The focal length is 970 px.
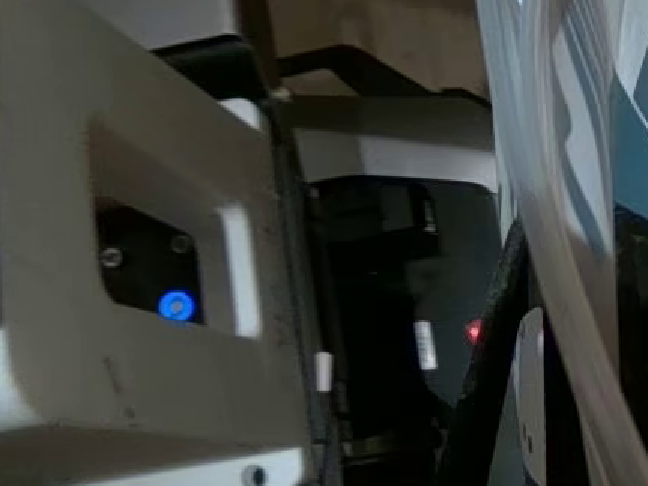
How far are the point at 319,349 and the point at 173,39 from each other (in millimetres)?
174

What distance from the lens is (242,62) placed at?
0.52m

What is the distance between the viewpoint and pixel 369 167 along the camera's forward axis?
2.858 ft

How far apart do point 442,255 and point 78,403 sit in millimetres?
584

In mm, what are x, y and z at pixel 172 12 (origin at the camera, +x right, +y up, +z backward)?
(-75, 117, -519)

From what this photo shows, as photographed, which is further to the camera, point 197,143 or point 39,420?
point 197,143

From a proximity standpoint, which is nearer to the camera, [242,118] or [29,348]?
[29,348]

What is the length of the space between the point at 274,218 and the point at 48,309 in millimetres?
223

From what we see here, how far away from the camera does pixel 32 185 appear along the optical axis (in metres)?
0.28

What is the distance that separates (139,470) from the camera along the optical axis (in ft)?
1.47

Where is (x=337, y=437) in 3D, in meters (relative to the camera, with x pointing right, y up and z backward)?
(0.008, -0.098, -0.500)

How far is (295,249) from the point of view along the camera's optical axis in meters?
0.51

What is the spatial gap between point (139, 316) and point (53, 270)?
0.05 m

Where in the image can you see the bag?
[618, 21]

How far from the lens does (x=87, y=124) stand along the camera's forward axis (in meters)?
0.33

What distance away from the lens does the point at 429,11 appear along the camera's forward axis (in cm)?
114.2

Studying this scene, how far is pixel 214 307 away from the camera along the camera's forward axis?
0.47 metres

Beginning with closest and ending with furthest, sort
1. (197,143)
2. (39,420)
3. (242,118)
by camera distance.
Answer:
(39,420), (197,143), (242,118)
